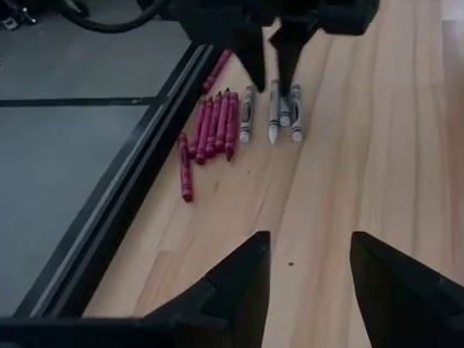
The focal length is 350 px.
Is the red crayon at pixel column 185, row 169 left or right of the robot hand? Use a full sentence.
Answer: The lateral correction needed for the red crayon at pixel column 185, row 169 is to the left.
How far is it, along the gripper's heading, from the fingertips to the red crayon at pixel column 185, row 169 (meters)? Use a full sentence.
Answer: For the fingertips to be even with the red crayon at pixel column 185, row 169, the arm must advance 0.203 m.
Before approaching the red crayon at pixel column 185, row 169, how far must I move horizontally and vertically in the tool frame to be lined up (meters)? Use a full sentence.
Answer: To center the red crayon at pixel column 185, row 169 on the tool axis, the gripper moves 0.099 m left and 0.037 m down.
